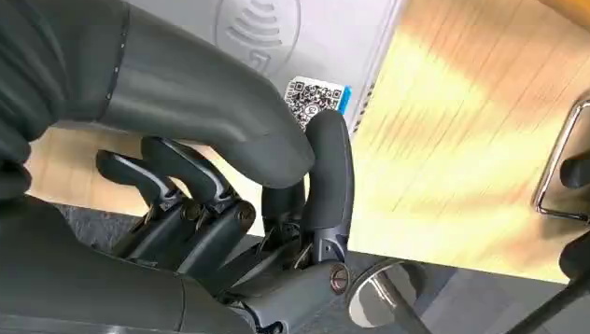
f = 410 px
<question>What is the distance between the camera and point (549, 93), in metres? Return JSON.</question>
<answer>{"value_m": 0.237}</answer>
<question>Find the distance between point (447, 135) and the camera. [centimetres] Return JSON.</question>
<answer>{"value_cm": 22.0}</answer>
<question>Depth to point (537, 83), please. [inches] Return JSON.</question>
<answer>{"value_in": 8.9}</answer>
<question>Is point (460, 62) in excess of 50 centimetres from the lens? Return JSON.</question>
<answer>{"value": false}</answer>
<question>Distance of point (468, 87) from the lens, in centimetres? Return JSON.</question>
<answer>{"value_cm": 20.8}</answer>
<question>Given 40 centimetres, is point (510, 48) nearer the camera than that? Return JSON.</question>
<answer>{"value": true}</answer>
